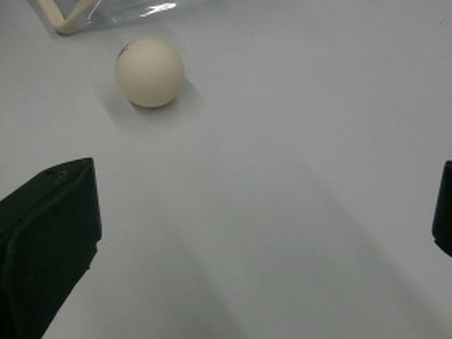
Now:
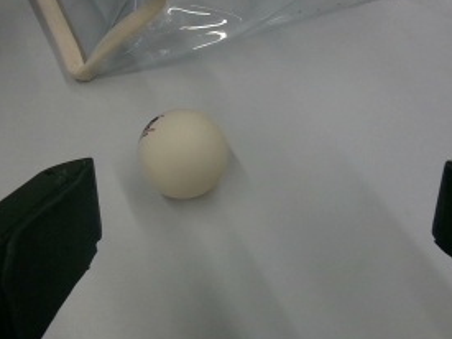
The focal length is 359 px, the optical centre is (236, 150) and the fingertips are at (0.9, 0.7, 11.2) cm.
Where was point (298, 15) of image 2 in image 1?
out of view
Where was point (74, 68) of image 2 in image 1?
[57, 23]
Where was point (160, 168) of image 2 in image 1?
[131, 81]
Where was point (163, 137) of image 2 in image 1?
[135, 55]
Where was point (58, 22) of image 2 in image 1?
out of view
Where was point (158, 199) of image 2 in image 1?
[131, 111]
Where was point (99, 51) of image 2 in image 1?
[79, 8]
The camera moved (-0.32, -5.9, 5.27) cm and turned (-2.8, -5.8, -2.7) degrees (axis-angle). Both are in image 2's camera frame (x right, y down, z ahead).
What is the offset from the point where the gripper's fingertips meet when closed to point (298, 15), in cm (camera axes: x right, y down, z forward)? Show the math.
Match in image 1: out of view, so can't triangulate
Estimated depth ≈ 25.3 cm
Right of the camera = (x - centre x) · depth / focal length = (298 - 236) · 25.3 / 359 = 4.4 cm
Down from the camera = (y - centre y) · depth / focal length = (15 - 150) · 25.3 / 359 = -9.5 cm
Offset = (right, down, depth) - fingertips = (4.4, -9.5, 25.3) - (0.9, 0.7, 11.2) = (3.5, -10.2, 14.1) cm
Would closing now pinch that exact spot? no
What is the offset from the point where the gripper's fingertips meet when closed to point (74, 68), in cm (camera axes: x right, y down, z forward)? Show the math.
Match in image 1: (57, 23)
Lens distortion: small
Without the rotation = (57, 23) rotated by (2.8, 5.8, 2.7) degrees = (104, 2)
Shift in y = 2 - 68 = -66 px
Pixels from centre = 2 - 150 = -148 px
Depth = (focal length · move down - pixels from centre · move ahead) / shift = (359 · (-5.9) - (-148) · 5.27) / (-66) = (-2118.1 - (-779.96)) / (-66) = -1338.14 / (-66) = 20.3 cm
Right of the camera = (x - centre x) · depth / focal length = (74 - 236) · 20.3 / 359 = -9.2 cm
Down from the camera = (y - centre y) · depth / focal length = (68 - 150) · 20.3 / 359 = -4.6 cm
Offset = (right, down, depth) - fingertips = (-9.2, -4.6, 20.3) - (0.9, 0.7, 11.2) = (-10.1, -5.3, 9.1) cm
Would closing now pinch that exact spot? no
